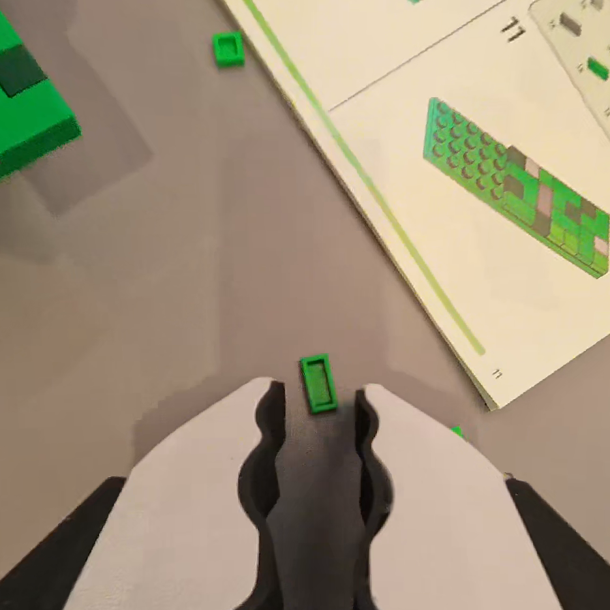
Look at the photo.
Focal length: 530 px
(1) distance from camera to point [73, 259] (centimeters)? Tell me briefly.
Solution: The estimated depth of point [73, 259] from the camera is 15.6 centimeters.
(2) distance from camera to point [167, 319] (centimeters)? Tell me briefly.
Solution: The estimated depth of point [167, 319] from the camera is 15.3 centimeters.
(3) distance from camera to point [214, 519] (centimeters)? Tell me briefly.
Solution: The estimated depth of point [214, 519] from the camera is 7.9 centimeters.
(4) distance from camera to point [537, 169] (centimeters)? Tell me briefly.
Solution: The estimated depth of point [537, 169] from the camera is 16.5 centimeters.
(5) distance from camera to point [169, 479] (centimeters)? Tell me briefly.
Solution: The estimated depth of point [169, 479] from the camera is 8.9 centimeters.
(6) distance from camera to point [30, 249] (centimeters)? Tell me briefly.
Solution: The estimated depth of point [30, 249] from the camera is 15.7 centimeters.
